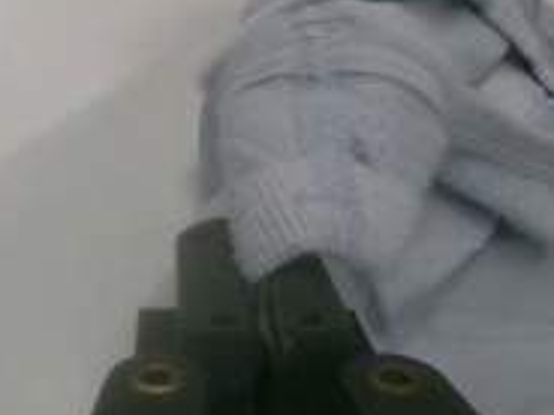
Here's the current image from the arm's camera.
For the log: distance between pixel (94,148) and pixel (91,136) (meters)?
0.006 m
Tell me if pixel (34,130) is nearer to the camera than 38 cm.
Yes
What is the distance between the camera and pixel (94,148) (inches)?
9.3 in
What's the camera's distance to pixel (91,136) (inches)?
9.4 in
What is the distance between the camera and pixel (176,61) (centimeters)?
28.1 cm
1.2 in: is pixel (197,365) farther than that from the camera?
Yes
